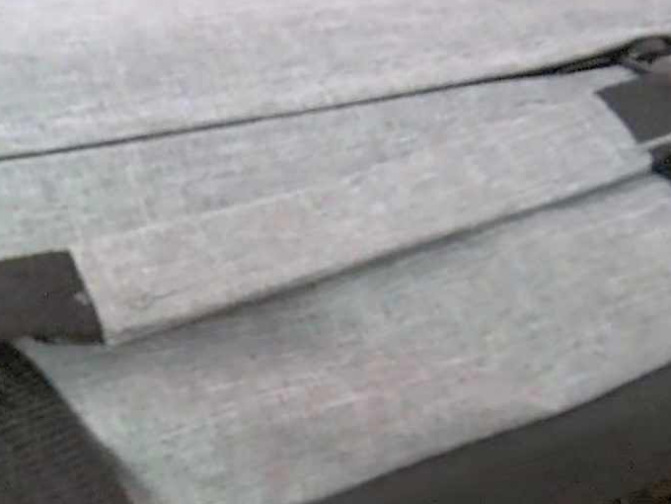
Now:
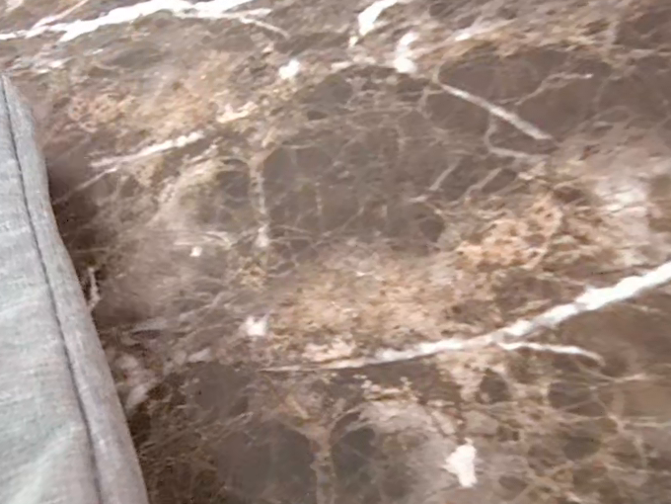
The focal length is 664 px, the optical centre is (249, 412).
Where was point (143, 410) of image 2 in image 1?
hidden
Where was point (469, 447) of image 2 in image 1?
out of view
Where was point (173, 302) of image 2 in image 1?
hidden
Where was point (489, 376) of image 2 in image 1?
out of view
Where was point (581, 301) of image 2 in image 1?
out of view
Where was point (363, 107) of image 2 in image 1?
out of view
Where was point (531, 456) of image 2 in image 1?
out of view
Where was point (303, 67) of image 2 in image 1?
out of view
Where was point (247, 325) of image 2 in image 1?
out of view
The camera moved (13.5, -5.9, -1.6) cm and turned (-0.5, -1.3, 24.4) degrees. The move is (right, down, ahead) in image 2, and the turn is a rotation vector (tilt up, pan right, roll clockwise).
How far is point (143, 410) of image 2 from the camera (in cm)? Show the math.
Match in image 1: hidden, so can't triangulate
Estimated depth ≈ 21.4 cm
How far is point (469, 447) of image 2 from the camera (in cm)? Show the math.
Match in image 1: out of view, so can't triangulate
Estimated depth ≈ 18.2 cm
